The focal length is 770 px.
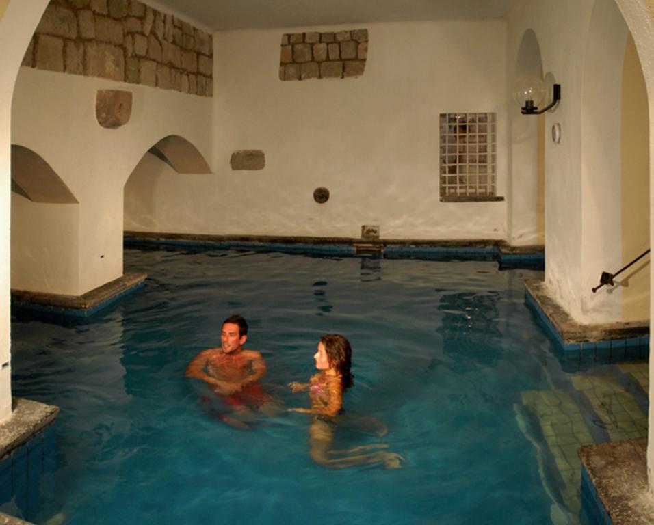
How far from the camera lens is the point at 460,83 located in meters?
11.7

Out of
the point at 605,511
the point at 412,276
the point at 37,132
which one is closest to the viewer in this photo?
the point at 605,511

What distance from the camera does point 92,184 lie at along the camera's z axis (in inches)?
317

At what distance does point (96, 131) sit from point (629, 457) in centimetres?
627

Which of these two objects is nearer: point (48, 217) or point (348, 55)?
point (48, 217)

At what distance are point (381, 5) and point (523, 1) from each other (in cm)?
192

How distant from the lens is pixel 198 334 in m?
6.93

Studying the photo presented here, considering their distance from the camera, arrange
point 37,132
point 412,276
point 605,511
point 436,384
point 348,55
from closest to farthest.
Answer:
point 605,511, point 436,384, point 37,132, point 412,276, point 348,55

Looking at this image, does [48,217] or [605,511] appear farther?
[48,217]

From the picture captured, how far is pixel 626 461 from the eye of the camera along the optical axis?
3.61 meters

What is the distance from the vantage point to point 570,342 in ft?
20.3

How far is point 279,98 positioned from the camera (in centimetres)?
1226

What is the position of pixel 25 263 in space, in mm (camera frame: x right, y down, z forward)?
(-3103, 11, 7977)

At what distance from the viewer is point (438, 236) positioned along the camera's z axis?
39.4ft

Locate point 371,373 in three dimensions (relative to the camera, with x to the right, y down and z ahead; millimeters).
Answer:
(338, 837, 5836)

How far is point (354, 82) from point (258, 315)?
18.1 ft

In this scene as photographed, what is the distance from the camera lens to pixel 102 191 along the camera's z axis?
8.27 m

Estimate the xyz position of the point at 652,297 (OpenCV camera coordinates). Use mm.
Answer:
(1438, 156, 3426)

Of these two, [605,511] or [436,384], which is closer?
[605,511]

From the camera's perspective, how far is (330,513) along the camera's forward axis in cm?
366

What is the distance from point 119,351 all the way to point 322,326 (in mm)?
1854

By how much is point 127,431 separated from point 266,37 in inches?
343

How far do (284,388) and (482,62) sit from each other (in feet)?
25.2
